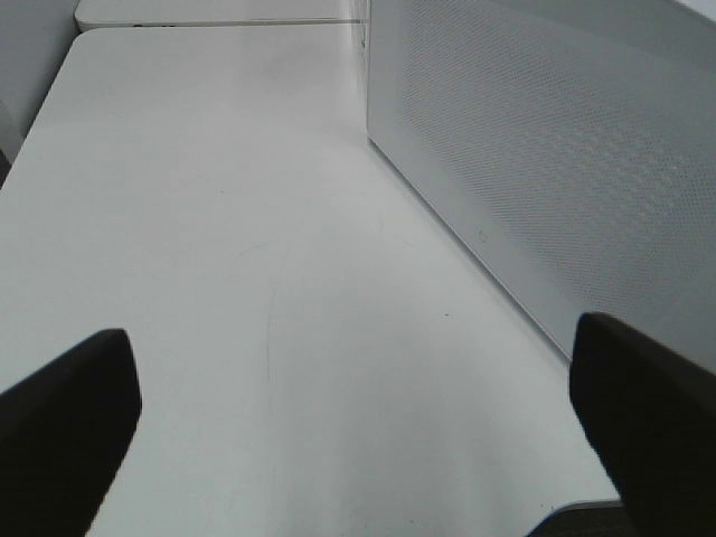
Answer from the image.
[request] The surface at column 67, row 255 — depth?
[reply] It's roughly 45.1 cm from the lens.
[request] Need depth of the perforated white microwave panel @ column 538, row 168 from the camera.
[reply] About 34.2 cm from the camera.
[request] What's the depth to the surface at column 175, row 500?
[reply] The depth is 33.0 cm.
